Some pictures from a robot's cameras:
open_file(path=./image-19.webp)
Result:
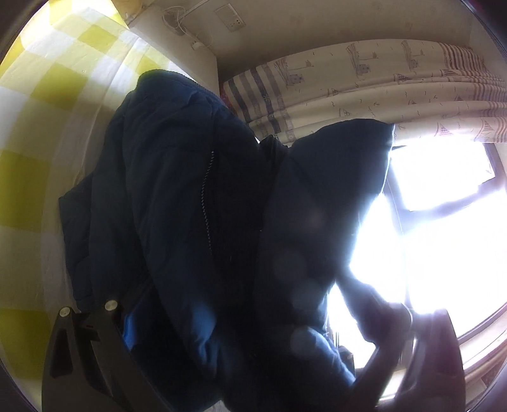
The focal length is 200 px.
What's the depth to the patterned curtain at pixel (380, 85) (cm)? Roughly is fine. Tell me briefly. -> I'd estimate 61 centimetres.
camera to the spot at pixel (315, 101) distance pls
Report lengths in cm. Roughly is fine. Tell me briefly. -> It's roughly 72 centimetres from the lens.
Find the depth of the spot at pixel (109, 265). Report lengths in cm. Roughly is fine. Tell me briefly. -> Maybe 10 centimetres.
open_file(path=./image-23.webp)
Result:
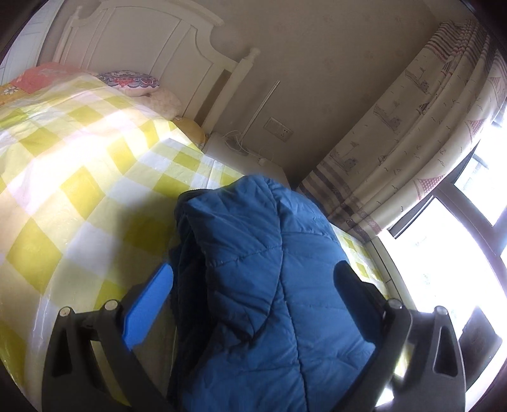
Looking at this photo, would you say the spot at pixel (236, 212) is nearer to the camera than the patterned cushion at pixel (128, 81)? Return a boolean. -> True
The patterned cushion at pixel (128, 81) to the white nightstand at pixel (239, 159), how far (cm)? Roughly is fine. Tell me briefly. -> I get 68 centimetres.
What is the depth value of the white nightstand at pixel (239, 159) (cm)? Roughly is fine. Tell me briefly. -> 96 centimetres, roughly.
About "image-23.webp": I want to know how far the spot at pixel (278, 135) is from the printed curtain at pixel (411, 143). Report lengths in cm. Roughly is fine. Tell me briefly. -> Approximately 82 centimetres.
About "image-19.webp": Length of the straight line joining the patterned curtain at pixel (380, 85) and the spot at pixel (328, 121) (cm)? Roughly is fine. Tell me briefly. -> I'd say 37 centimetres.
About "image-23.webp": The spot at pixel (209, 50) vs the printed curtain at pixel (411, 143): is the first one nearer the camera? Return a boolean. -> False
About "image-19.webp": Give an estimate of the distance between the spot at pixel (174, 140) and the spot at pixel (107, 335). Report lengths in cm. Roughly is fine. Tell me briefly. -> Just about 11 centimetres.
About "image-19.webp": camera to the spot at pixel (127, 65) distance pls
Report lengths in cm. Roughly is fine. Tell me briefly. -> 19 centimetres or so.
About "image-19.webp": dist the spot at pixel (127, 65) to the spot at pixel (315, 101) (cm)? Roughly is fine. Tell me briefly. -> 74 centimetres or so.
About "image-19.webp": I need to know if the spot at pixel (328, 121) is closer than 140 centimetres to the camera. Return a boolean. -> True
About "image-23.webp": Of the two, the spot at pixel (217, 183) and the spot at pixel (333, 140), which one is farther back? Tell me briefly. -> Farther: the spot at pixel (333, 140)
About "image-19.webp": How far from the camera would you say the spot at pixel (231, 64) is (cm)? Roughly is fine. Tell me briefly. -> That's 94 centimetres.
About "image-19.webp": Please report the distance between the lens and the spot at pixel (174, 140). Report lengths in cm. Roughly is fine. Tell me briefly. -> 11 centimetres, roughly.
